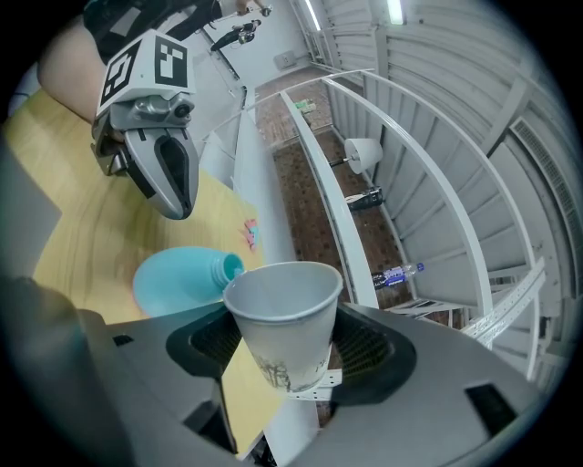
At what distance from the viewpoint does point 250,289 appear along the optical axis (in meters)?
0.094

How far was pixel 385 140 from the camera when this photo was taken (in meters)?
0.594

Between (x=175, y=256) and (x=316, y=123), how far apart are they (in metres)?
2.101

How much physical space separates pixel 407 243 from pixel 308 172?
106.9cm

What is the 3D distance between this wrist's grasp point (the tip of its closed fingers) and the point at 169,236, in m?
0.190

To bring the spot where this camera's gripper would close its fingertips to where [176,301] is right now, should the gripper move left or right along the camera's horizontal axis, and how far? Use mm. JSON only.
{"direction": "left", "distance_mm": 87}

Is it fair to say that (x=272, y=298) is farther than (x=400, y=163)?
No

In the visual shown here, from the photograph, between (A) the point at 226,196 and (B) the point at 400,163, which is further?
(B) the point at 400,163

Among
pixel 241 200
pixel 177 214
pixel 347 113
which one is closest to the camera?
pixel 177 214

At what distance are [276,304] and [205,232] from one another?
0.214 meters

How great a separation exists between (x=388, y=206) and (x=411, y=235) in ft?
0.968

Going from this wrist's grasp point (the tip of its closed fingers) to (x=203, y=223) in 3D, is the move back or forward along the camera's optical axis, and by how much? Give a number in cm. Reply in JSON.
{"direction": "forward", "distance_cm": 13.4}

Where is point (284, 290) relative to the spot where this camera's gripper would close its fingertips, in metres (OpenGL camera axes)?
(0.004, 0.010, 0.007)

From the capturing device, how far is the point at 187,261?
9.5cm

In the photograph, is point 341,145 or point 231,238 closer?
point 231,238

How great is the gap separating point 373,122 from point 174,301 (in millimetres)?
1031

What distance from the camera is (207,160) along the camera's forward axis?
974 mm

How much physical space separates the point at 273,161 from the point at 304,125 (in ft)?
2.862

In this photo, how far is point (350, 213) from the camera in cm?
41.1

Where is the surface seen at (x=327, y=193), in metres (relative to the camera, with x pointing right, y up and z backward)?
(0.135, 0.139, -0.460)

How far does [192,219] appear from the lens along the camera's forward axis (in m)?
0.219

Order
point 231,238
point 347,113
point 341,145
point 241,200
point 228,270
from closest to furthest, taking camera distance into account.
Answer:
point 228,270 < point 231,238 < point 241,200 < point 347,113 < point 341,145

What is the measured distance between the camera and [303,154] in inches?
55.94

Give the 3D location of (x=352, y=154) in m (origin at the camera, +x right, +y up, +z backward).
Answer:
(0.376, 0.463, -0.699)

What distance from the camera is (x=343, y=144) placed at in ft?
4.057

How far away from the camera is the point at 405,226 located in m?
0.710

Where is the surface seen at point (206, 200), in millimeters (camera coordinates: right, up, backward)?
(-175, 71, -263)
